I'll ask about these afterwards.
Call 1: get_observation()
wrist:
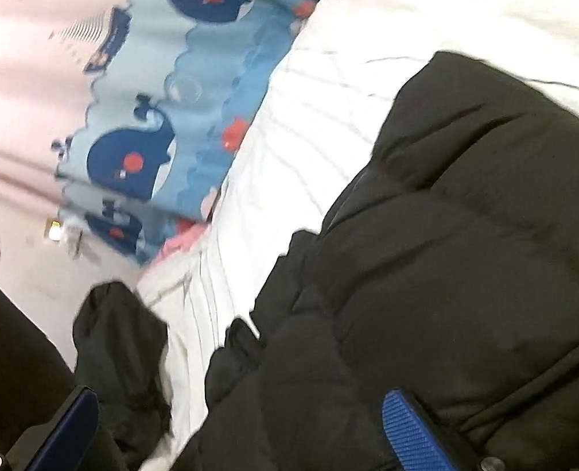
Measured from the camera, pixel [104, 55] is 76.8 cm away.
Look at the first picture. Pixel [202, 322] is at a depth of 75.6 cm.
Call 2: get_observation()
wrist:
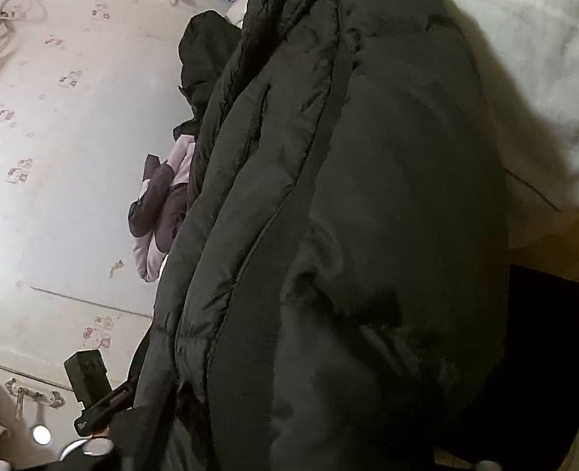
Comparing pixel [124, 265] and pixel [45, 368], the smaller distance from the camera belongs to pixel [45, 368].
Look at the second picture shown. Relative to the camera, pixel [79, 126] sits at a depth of 126.6 cm.
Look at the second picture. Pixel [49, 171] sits 115.5 cm from the camera.
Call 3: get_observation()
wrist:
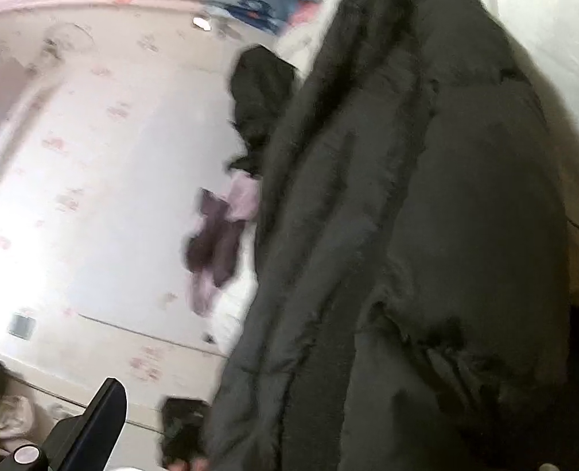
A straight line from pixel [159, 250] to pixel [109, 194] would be 34.2 cm long.
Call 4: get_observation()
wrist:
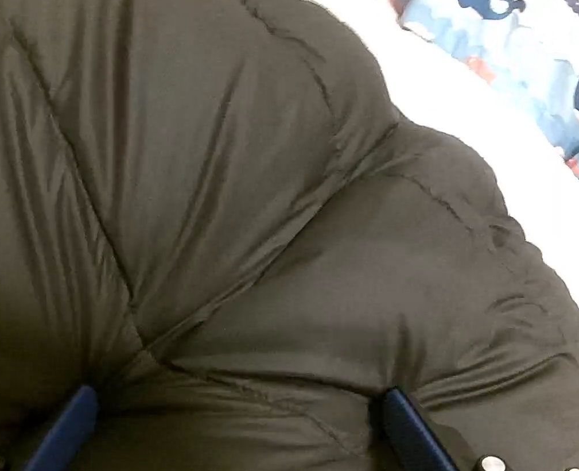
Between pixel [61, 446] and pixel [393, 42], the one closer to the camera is pixel [61, 446].
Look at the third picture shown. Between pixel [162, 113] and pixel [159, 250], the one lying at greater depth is pixel [162, 113].
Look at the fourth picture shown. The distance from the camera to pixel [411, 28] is 87.9 cm.
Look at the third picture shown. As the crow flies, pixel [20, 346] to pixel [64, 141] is 95.9 cm.
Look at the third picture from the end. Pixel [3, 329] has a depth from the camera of 88.4 cm.
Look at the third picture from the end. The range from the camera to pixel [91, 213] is 116.4 cm.
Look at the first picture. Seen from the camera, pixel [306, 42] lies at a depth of 66.5 cm.
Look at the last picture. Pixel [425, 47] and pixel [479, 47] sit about 19.0 cm from each other.
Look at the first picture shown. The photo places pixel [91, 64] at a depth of 77.0 cm.
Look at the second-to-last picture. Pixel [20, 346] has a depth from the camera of 94.7 cm.
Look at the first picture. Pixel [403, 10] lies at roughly 40.4 cm from the camera.
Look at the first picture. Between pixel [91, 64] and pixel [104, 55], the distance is 4.3 cm.
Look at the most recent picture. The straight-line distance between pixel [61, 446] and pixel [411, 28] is 114.7 cm.
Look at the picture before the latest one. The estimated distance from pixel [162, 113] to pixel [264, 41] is 58.5 cm.
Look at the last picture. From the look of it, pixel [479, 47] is 82.5 cm from the camera.
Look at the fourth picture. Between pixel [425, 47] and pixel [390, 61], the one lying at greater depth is pixel [425, 47].
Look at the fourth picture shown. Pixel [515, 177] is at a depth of 58.4 cm.
